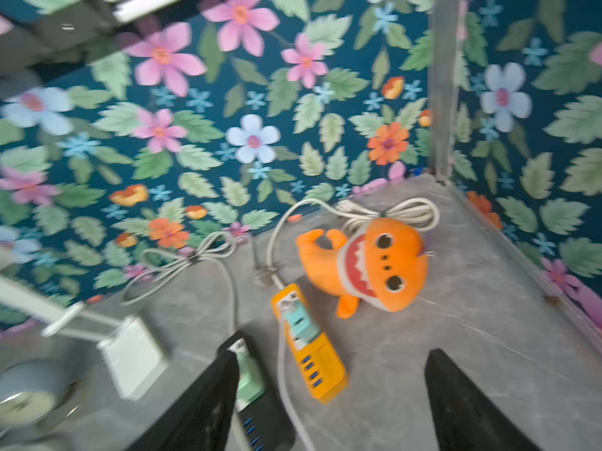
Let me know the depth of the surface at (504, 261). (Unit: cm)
About 35.1 cm.
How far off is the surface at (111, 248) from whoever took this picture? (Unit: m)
About 0.559 m.
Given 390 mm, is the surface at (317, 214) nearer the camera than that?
No.
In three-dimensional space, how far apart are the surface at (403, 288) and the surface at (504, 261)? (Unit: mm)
About 180 mm.
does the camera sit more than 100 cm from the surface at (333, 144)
No.
